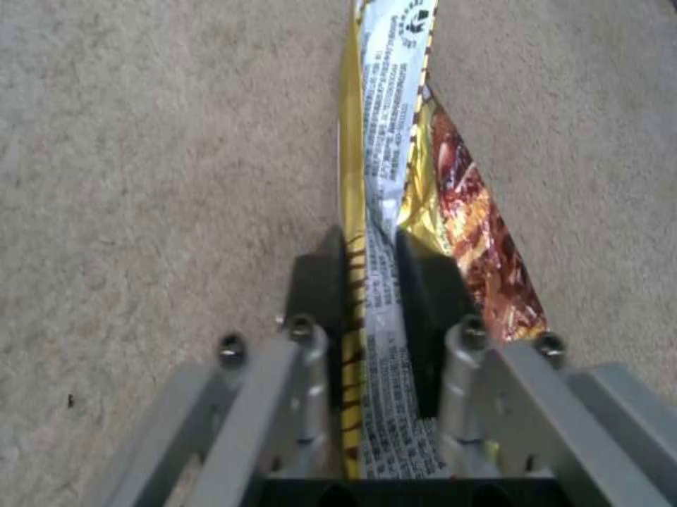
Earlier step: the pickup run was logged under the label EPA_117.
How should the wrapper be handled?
Grip it gently; it's thin and crinkly
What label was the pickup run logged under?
The pickup run was logged under EPA_117.
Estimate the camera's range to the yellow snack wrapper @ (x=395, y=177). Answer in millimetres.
about 125 mm
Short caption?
Gripper holding a shiny wrapper
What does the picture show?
A gripper with dark fingertips holds a crumpled, shiny wrapper with printed text above a plain beige-grey surface.
